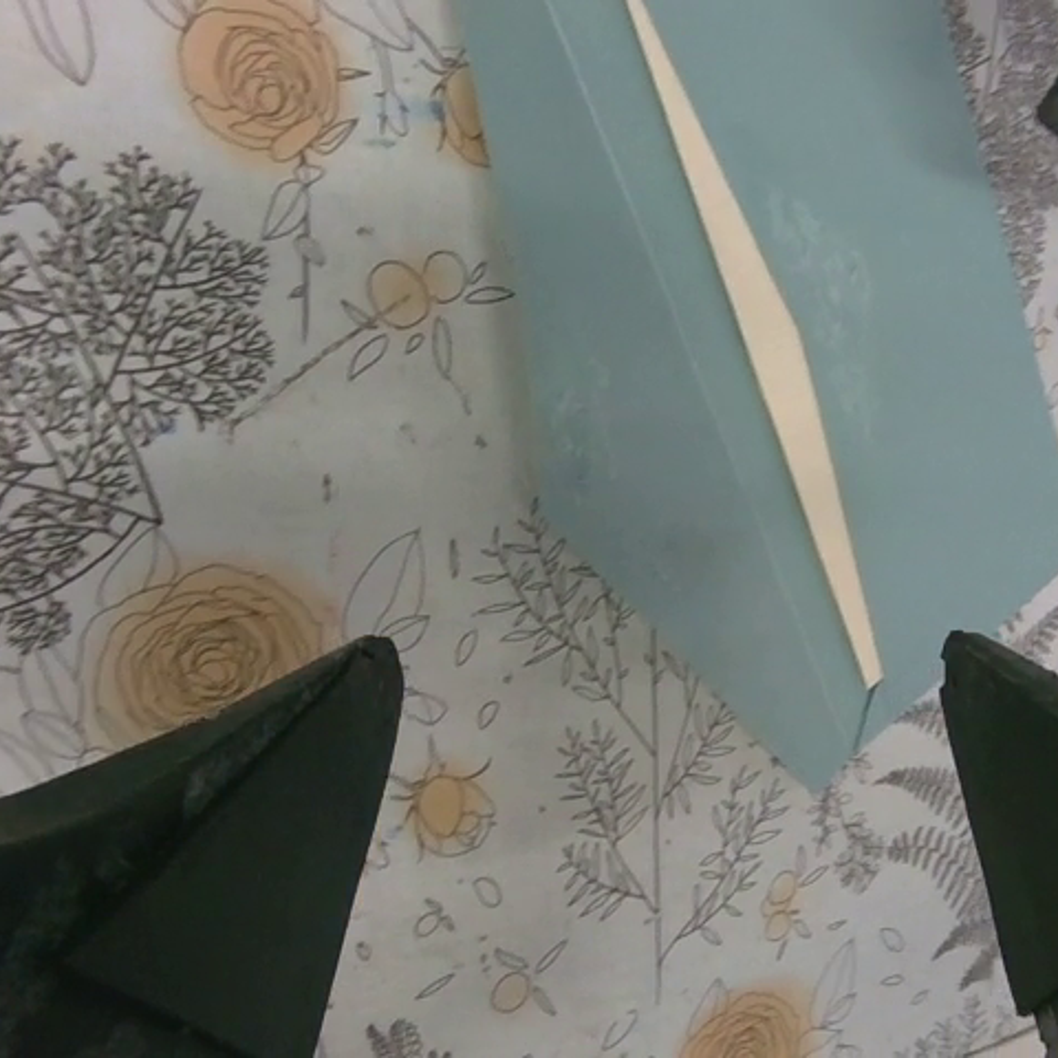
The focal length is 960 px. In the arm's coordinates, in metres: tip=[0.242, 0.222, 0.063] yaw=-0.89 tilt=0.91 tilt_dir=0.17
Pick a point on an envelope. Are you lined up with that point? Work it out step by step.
Envelope: at (823, 82)
Where the gripper would land if it went straight down: (515, 599)
Gap right in the image ~ 0.082 m
Gap up in the image ~ 0.119 m
Image right, in the arm's axes = (cos(yaw), sin(yaw)) = (cos(-0.89), sin(-0.89)) = (0.629, -0.777)
Image up, in the arm's axes = (-sin(yaw), cos(yaw)) = (0.777, 0.629)
Move = gap right * image right + gap up * image up = 0.082 * (0.629, -0.777) + 0.119 * (0.777, 0.629) = (0.144, 0.011) m
Goal = tip + move = (0.242, 0.222) + (0.144, 0.011) = (0.386, 0.233) m
Length of the move = sqrt(0.144**2 + 0.011**2) = 0.144 m
Lined up (within 0.02 m)? 0.144 >= 0.02, so no
